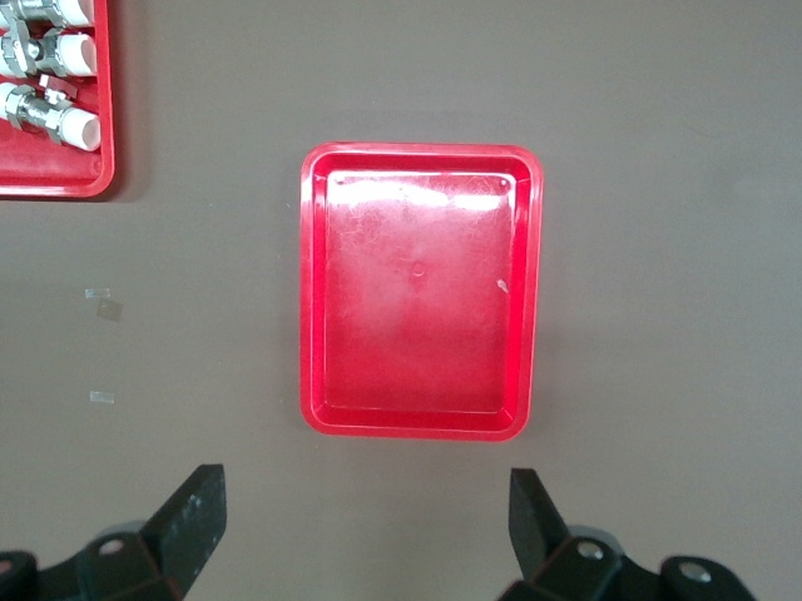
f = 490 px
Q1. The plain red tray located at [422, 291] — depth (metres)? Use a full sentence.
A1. From the viewpoint of this photo, the plain red tray located at [422, 291] is 0.57 m away.

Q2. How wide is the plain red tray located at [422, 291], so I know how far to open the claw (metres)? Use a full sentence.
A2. The width across the plain red tray located at [422, 291] works out to 0.27 m.

